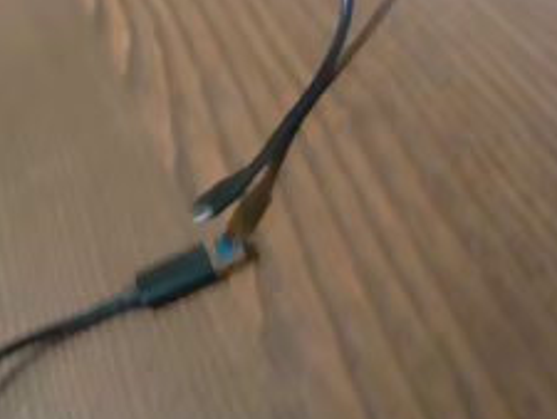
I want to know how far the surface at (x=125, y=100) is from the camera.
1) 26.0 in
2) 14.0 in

2

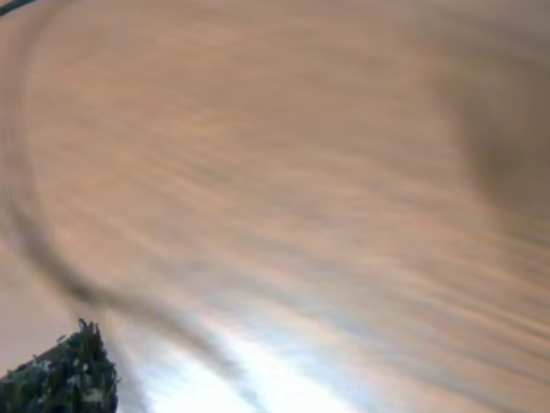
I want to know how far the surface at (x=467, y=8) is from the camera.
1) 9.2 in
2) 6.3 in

1

